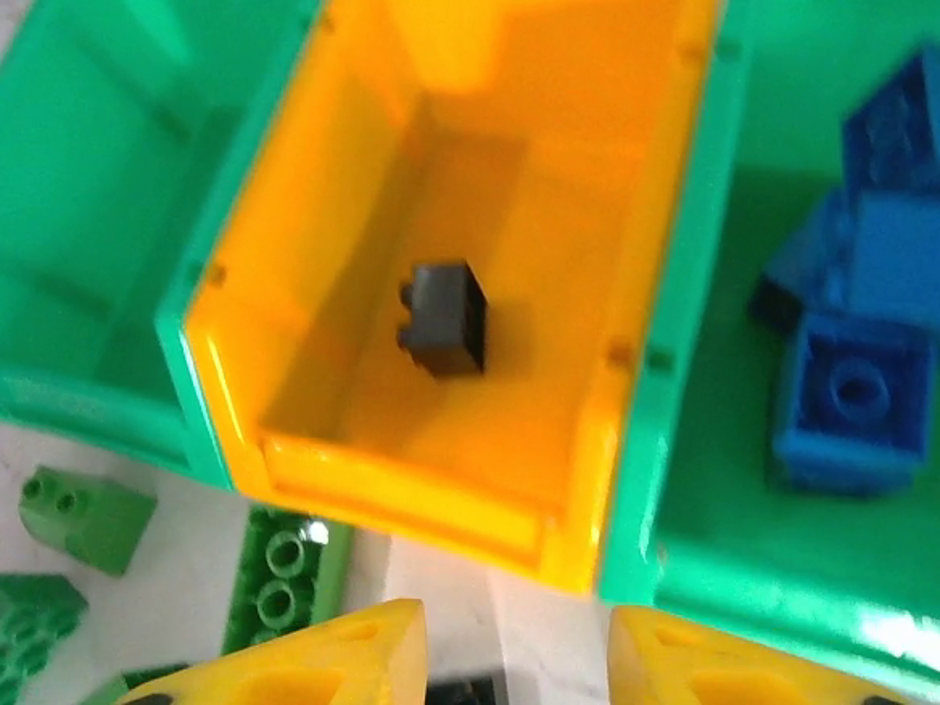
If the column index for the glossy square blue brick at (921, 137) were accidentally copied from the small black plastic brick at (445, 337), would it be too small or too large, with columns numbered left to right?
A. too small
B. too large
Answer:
A
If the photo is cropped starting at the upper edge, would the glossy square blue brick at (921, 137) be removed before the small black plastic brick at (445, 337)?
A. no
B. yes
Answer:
B
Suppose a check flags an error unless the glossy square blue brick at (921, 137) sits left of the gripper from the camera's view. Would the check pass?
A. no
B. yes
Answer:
A
